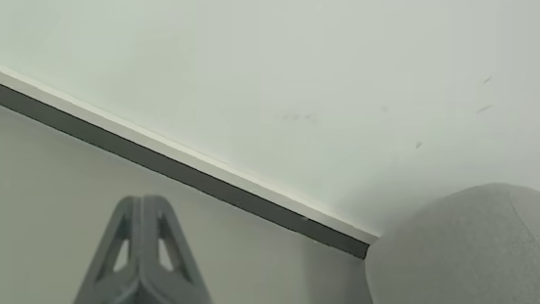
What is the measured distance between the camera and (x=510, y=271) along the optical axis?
1.984ft

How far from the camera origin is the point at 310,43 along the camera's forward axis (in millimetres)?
693

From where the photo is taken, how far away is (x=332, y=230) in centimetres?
90.1

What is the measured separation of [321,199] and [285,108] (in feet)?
0.651

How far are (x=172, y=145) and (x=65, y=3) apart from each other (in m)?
0.269

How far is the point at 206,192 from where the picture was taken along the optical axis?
2.706ft

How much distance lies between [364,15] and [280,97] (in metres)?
0.152

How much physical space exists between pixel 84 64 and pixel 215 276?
0.377m

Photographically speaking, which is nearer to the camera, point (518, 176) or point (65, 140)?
point (65, 140)

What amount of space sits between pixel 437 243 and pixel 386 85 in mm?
231

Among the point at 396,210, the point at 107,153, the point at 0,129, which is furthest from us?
the point at 396,210

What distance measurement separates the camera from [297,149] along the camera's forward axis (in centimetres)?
79.6

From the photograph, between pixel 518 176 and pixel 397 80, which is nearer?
pixel 397 80

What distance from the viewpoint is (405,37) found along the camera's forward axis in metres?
0.708

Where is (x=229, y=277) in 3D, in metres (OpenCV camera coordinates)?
(-0.058, 0.195, 0.733)

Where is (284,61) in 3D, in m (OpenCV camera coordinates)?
(0.018, -0.127, 0.703)

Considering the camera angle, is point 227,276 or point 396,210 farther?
point 396,210

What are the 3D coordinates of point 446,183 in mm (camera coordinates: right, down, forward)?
(282, 55, 869)

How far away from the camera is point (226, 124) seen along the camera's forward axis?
75.1cm

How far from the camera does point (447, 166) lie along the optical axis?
2.780ft

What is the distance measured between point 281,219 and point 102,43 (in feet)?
1.449

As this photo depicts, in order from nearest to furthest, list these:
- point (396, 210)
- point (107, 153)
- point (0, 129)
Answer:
point (0, 129) < point (107, 153) < point (396, 210)

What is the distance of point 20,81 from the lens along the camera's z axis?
0.650m
